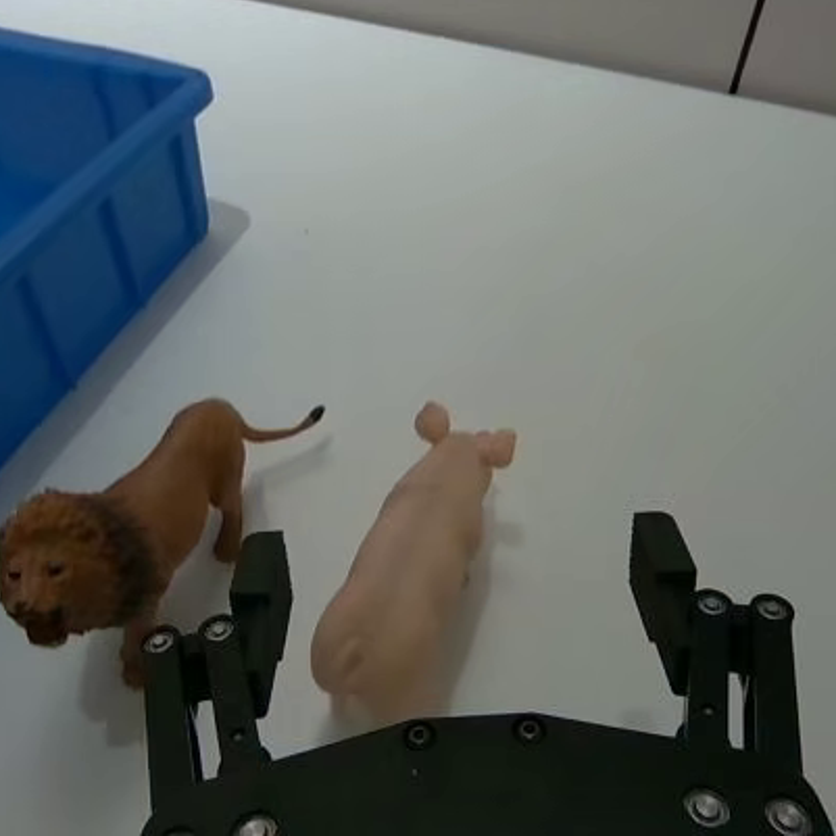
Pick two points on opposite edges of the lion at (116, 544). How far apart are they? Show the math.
Actual size: about 8.0 cm
Endpoints: (41, 645), (224, 401)
Size in the image = sqrt((224 - 41)^2 + (645 - 401)^2) = 305 px
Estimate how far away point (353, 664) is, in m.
0.189
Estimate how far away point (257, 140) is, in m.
0.428
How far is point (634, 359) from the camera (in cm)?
32.6
